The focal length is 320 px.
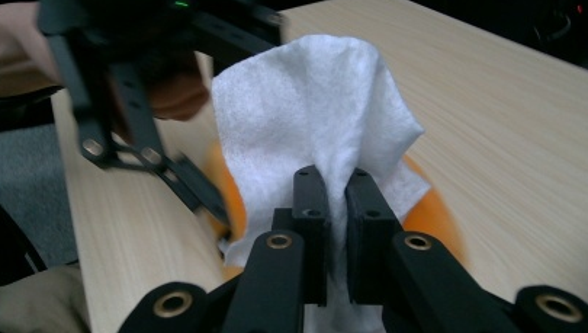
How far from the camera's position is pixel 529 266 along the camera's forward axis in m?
0.219

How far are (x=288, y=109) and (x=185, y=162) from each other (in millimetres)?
58

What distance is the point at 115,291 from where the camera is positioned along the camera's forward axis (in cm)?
21.0

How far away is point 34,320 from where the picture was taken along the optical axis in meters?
0.275

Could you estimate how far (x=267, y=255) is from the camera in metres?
0.063

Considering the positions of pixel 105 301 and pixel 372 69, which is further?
pixel 105 301

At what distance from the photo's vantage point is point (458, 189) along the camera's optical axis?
0.269 m

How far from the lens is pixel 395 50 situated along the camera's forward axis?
17.87 inches

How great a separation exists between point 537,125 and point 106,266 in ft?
1.380

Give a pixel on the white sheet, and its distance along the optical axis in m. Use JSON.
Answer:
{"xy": [317, 115], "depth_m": 0.100}

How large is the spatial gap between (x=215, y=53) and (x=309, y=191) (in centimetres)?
10.9

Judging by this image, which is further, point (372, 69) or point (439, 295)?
point (372, 69)

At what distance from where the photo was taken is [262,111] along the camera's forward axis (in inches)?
4.09

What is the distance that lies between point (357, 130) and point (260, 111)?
3.3 centimetres

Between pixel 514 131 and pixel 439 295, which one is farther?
pixel 514 131

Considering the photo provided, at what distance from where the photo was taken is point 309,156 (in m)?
0.105

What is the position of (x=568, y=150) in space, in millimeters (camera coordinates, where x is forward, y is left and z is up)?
(303, -267, 16)

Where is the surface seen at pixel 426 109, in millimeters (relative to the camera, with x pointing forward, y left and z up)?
(350, -147, 63)
